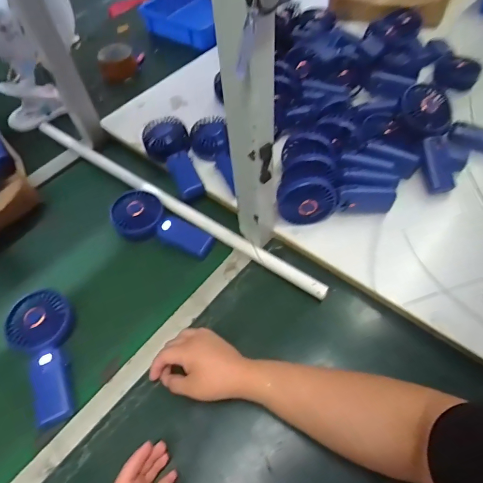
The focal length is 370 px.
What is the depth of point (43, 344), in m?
0.484
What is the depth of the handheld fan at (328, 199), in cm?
56.8
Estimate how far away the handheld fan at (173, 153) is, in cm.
67.2
